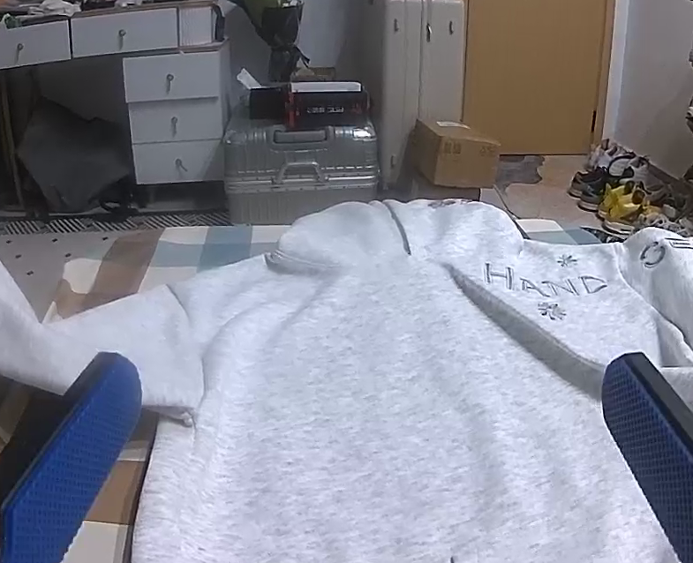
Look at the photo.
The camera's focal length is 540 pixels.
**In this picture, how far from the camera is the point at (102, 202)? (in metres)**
The point at (102, 202) is at a depth of 1.67 metres.

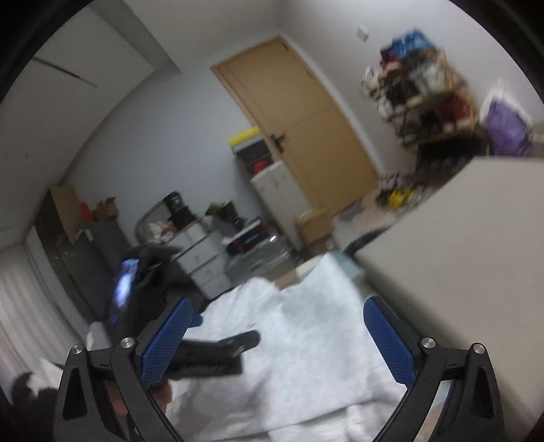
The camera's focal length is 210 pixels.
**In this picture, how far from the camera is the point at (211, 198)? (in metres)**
The point at (211, 198) is at a depth of 1.84 metres.

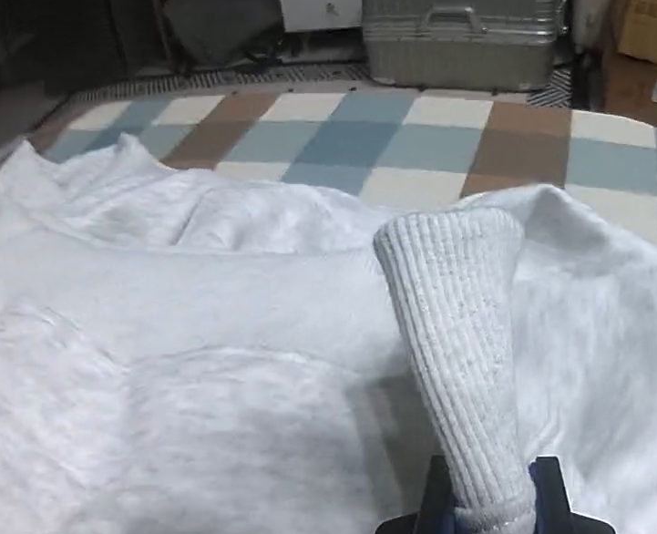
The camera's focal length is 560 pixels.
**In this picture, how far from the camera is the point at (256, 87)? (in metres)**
The point at (256, 87) is at a depth of 1.59 metres.

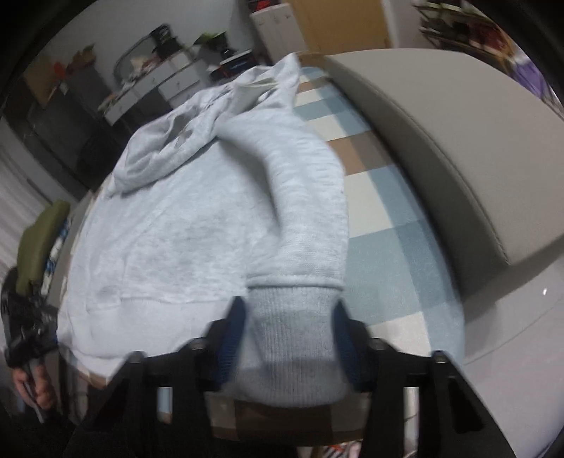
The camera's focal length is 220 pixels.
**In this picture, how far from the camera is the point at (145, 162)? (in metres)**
The point at (145, 162) is at a depth of 0.28 metres.

